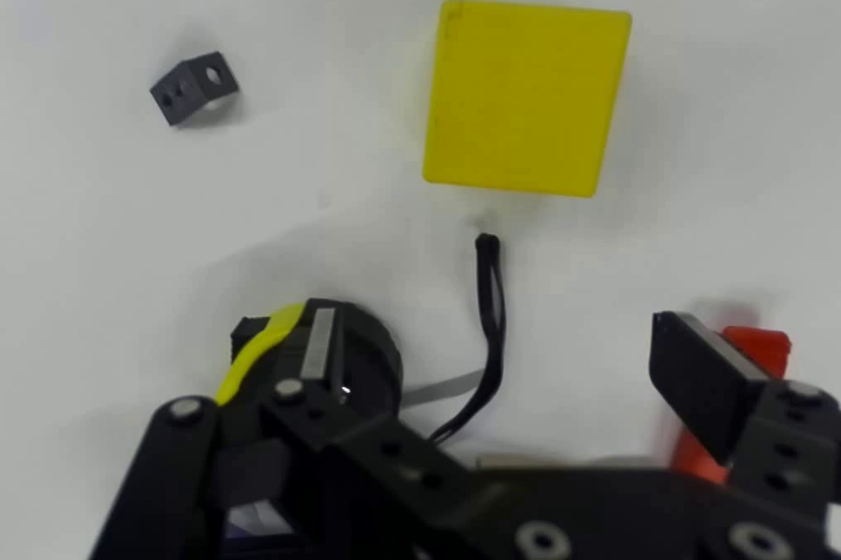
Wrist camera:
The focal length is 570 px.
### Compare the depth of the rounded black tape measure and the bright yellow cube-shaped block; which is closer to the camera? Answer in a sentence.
The bright yellow cube-shaped block is nearer the lens.

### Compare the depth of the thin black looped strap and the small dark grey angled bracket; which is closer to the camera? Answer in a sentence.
The small dark grey angled bracket is nearer the lens.

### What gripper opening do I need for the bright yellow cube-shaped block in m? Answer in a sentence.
That'd be about 0.049 meters.

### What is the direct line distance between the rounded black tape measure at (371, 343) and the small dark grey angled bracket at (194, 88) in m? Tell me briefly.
Close to 0.111 meters.

